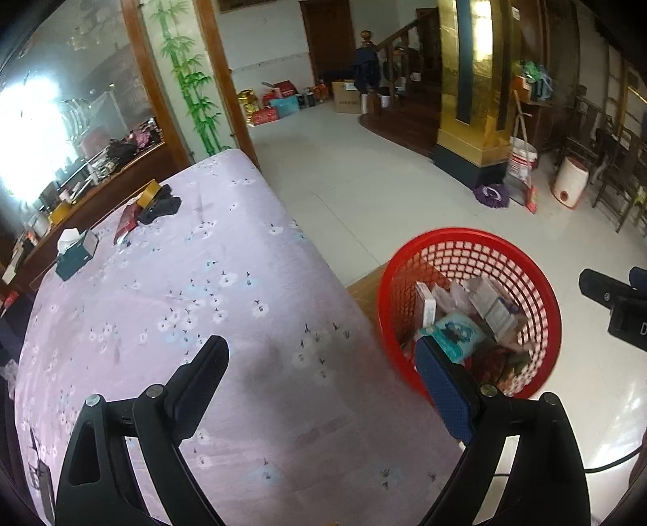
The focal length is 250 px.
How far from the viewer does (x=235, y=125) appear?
2.550 ft

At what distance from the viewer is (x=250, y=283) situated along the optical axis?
29.5 cm

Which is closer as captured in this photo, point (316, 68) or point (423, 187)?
point (423, 187)

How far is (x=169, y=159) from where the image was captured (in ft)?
2.394

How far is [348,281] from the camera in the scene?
121.7 cm

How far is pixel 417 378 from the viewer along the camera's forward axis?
0.169 meters

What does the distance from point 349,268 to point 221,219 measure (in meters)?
0.930

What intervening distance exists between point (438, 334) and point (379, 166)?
1.917 m

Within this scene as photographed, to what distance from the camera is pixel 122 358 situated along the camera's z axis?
249 mm

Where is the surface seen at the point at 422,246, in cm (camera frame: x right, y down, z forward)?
(11.1, -2.6, 26.0)

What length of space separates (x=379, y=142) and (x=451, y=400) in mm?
2565

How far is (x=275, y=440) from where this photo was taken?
17.5 centimetres

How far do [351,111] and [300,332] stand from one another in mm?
3503

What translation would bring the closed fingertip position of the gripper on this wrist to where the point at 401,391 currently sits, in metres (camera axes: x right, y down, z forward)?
(0.067, 0.069, 0.054)

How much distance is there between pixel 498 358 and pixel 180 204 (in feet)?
2.019

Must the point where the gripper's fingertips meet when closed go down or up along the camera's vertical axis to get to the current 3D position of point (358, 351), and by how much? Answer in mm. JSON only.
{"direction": "down", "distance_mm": 39}

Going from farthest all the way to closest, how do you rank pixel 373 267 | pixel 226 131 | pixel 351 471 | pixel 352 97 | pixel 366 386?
pixel 352 97
pixel 373 267
pixel 226 131
pixel 366 386
pixel 351 471

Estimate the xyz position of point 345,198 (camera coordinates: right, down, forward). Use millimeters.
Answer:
(162, -484, 1652)

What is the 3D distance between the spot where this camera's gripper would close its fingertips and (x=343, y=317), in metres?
0.113

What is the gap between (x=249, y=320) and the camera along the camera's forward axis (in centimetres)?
26.1

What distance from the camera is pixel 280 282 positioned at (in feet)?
0.939

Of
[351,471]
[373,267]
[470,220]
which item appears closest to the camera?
[351,471]

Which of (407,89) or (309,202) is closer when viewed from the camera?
(309,202)

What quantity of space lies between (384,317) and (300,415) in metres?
0.112

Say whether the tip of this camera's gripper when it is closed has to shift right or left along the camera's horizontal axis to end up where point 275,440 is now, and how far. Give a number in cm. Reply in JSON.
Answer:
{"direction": "left", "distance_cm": 4.0}

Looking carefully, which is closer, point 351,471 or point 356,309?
point 351,471

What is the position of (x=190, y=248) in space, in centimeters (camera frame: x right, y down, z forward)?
(-21.6, -3.5, 36.7)
